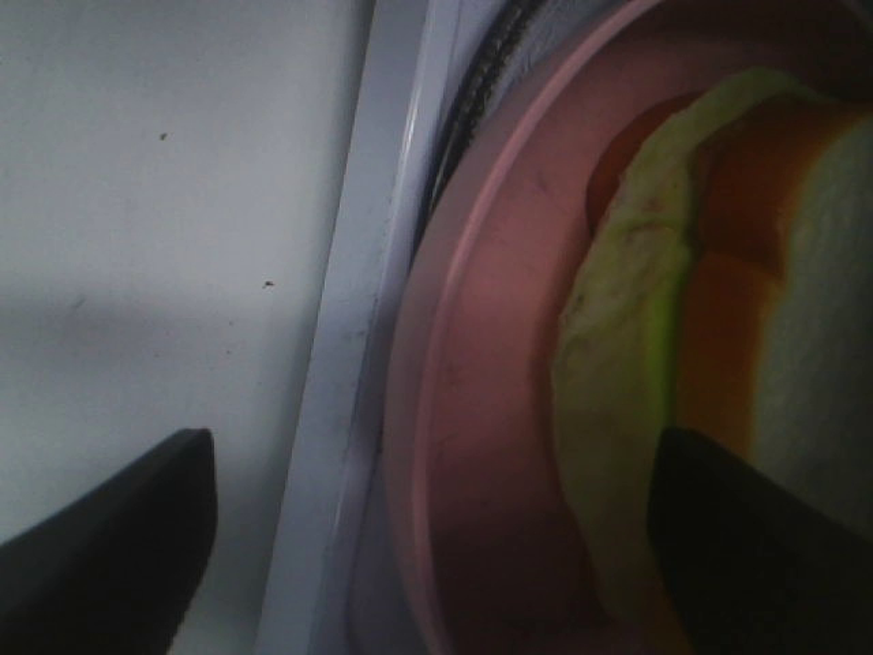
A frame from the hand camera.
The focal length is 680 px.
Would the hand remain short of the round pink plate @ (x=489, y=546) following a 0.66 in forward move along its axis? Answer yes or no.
yes
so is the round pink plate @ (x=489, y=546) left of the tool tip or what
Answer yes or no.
no
